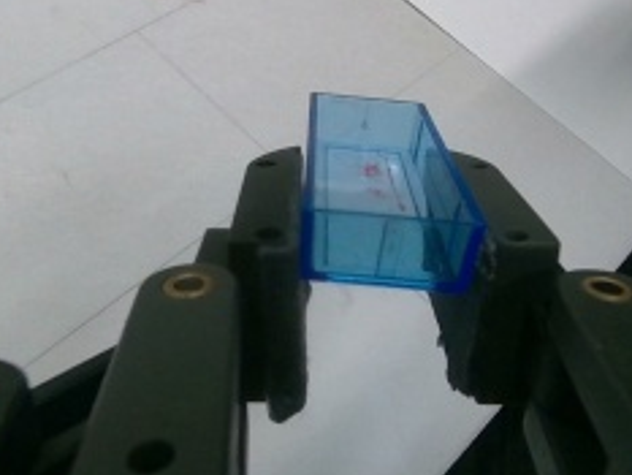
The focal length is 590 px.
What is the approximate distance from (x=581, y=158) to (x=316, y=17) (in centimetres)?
12.7

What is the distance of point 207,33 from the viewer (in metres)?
0.25

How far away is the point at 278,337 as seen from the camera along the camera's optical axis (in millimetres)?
88

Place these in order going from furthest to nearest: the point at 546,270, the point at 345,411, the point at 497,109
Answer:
the point at 497,109
the point at 345,411
the point at 546,270

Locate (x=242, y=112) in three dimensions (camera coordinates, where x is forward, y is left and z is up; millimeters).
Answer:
(229, 28, 48)

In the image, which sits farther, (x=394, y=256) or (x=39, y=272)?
(x=39, y=272)

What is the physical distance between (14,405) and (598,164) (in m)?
0.23

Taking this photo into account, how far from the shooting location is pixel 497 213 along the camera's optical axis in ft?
0.31

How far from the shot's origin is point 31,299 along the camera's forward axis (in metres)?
0.18

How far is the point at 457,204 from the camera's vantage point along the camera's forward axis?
0.10 m

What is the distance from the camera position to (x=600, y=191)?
0.23 meters

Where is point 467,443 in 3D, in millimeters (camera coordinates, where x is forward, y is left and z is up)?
(176, -46, -63)

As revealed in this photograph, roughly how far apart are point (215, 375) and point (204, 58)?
0.20 meters

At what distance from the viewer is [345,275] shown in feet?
0.30

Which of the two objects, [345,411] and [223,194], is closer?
[345,411]

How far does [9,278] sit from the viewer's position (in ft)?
0.61

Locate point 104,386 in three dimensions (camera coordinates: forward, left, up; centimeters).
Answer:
(6.1, 2.2, -1.6)

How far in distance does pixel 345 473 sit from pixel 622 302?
11.4cm

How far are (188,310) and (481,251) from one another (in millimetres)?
45

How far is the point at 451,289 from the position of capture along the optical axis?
94 millimetres

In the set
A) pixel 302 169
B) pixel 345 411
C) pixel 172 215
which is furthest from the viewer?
pixel 172 215

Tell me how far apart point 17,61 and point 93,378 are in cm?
19.3

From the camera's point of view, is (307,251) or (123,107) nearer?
(307,251)
